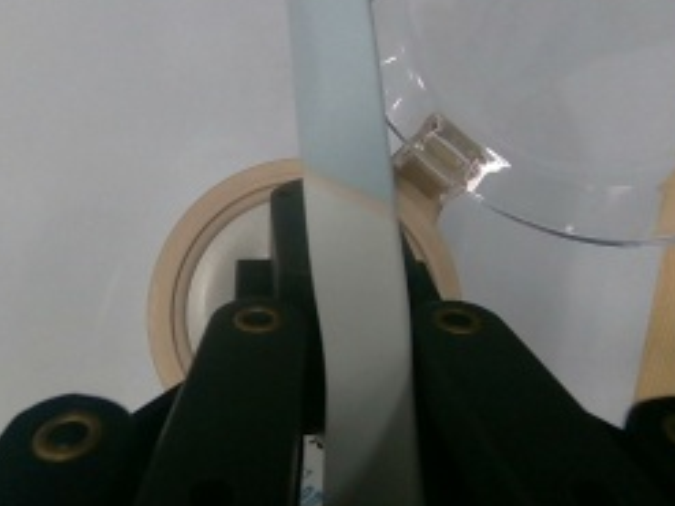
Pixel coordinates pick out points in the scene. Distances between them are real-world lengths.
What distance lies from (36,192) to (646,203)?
21.6 cm

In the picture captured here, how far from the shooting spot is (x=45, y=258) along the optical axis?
0.232 meters

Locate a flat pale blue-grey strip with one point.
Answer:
(348, 231)

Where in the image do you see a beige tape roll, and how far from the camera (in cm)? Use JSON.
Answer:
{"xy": [176, 285], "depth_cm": 14.6}

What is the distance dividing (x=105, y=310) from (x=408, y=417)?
7.36 inches

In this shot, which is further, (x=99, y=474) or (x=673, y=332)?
(x=673, y=332)

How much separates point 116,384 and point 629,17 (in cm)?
27.2

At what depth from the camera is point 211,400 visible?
0.211ft

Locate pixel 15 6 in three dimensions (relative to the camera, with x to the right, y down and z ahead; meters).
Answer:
(-0.137, -0.105, 0.239)

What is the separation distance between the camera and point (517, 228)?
0.846 ft

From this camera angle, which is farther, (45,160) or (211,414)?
(45,160)

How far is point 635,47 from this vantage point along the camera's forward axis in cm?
27.1

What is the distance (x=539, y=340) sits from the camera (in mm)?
254

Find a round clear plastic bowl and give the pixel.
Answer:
(632, 67)

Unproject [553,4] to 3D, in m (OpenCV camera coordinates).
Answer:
(0.094, -0.110, 0.268)

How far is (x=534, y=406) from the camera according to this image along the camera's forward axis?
0.067 m

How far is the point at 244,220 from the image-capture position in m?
0.153

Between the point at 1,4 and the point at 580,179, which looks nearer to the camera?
the point at 580,179

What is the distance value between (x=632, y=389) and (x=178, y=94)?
226mm

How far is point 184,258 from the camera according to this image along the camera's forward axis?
0.482ft
